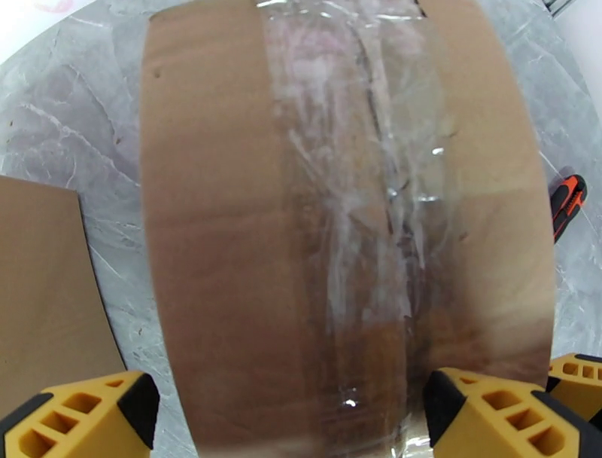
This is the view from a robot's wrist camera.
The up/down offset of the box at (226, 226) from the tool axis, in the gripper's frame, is 0.05 m up.
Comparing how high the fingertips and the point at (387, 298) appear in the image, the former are lower.
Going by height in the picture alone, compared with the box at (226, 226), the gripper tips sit lower.
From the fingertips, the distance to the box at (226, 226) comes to 0.06 m.
